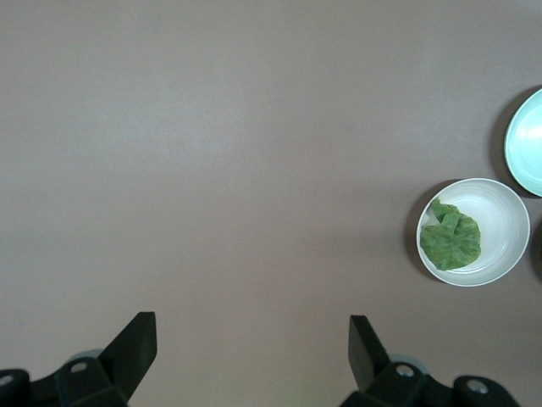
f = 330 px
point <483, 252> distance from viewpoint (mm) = 601
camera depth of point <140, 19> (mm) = 563
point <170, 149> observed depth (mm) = 597
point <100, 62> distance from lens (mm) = 576
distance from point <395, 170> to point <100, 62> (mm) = 561
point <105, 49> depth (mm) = 572
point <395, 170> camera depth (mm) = 590
